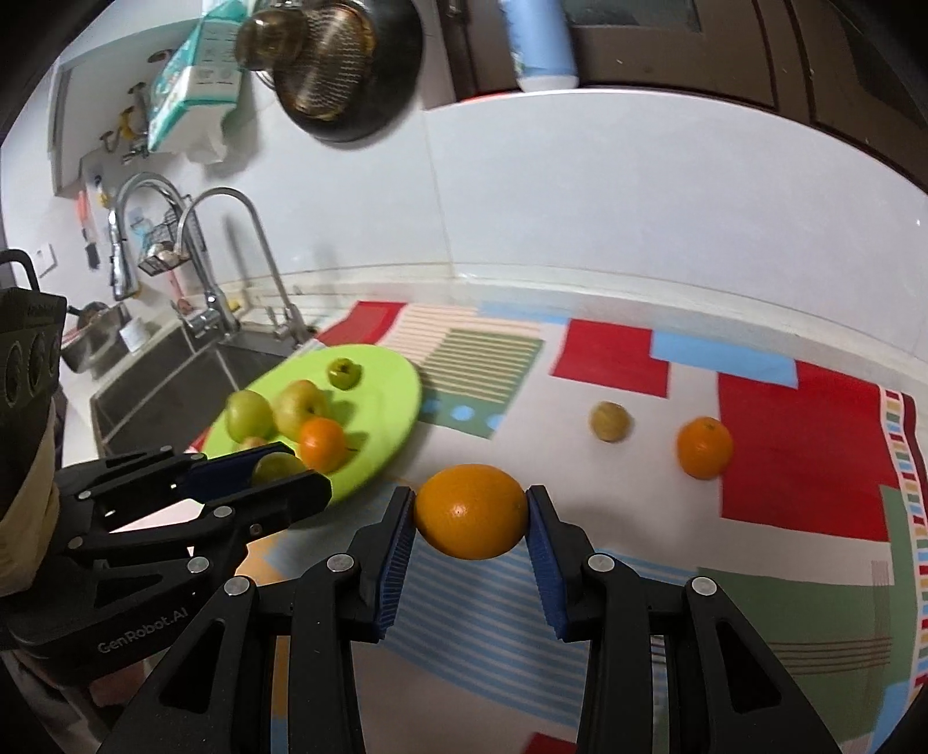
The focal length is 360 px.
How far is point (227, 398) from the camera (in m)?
0.427
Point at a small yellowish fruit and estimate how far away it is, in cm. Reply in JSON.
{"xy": [609, 422], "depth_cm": 23.2}
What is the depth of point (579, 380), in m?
0.298
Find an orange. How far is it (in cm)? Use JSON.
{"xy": [471, 512], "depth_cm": 10.1}
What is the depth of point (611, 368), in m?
0.301
